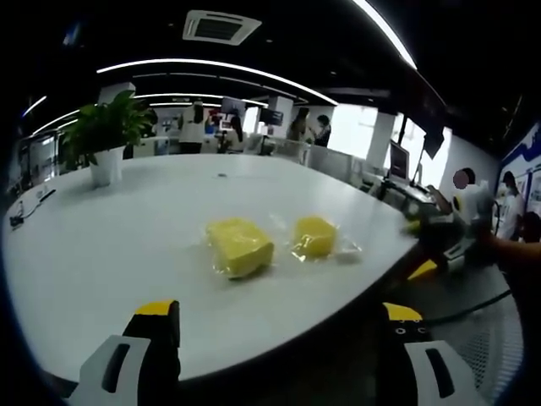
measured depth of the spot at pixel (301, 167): 112.9cm.
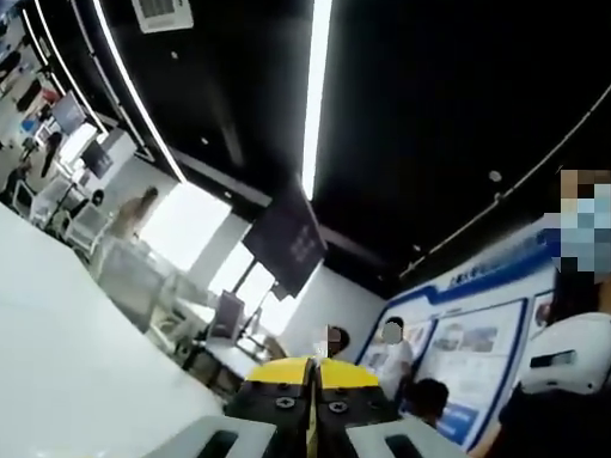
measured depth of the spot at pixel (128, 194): 501.0cm.
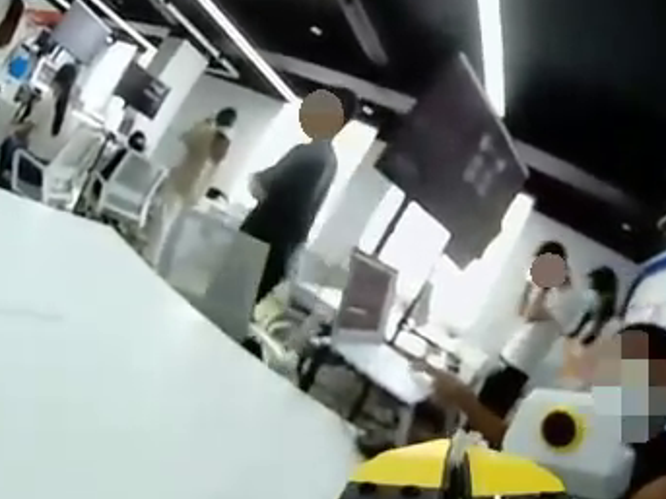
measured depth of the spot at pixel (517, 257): 457.4cm.
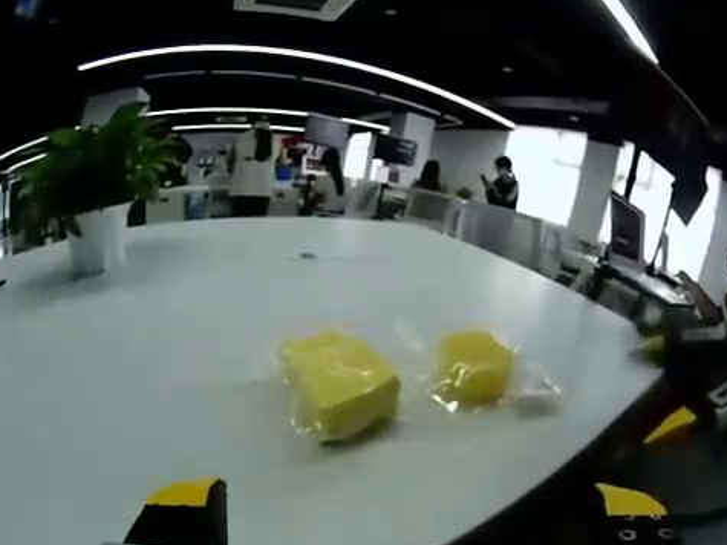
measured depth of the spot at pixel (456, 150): 616.4cm.
